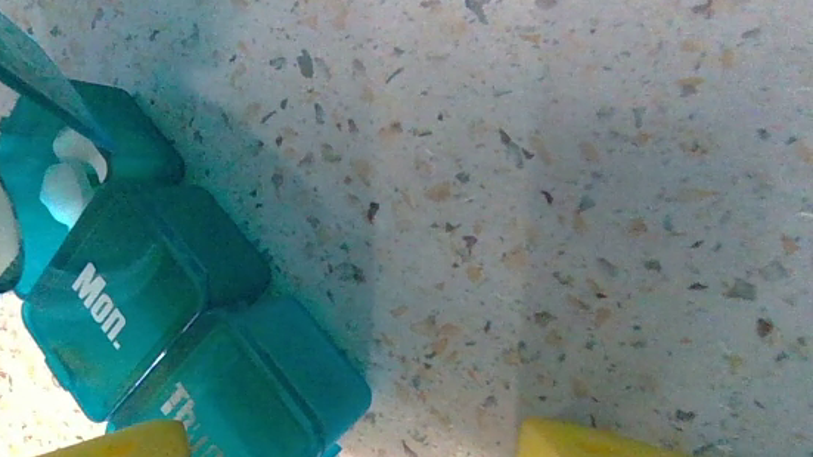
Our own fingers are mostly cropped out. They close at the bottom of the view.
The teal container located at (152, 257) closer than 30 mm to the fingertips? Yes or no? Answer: no
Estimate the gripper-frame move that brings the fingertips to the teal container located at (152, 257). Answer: 33 mm to the left / 26 mm up / 17 mm forward
